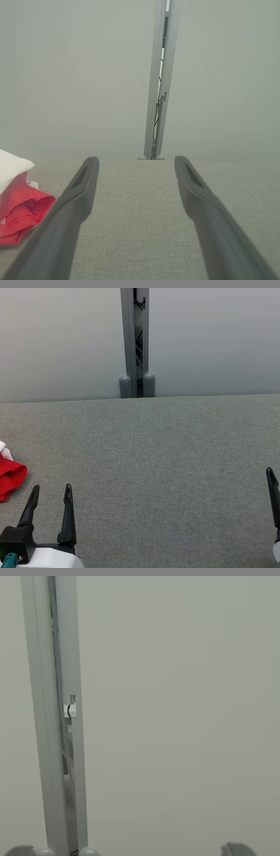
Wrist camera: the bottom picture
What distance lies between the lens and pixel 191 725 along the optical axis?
27.68 inches

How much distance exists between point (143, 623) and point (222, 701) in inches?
6.15

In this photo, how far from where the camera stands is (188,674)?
0.69 meters

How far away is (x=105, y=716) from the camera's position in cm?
72.1

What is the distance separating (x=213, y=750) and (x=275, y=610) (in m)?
0.20

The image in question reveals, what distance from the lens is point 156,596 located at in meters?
0.68

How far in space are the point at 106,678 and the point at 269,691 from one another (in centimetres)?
23.4

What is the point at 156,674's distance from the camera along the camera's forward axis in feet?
2.29

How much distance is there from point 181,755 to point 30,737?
0.24 metres

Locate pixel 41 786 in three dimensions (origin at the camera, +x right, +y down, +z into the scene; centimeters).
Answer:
(-16.5, 11.5, 75.1)

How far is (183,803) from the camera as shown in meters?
0.73

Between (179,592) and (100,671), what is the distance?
152 mm

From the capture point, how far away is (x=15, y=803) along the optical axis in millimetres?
761

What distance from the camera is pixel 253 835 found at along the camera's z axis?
28.11 inches

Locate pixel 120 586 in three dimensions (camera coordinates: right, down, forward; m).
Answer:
(-0.029, -0.173, 0.684)

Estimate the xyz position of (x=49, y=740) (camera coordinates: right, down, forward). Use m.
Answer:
(-0.145, 0.038, 0.736)

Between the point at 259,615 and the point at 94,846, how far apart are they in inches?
17.16

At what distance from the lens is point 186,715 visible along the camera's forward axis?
70.0cm
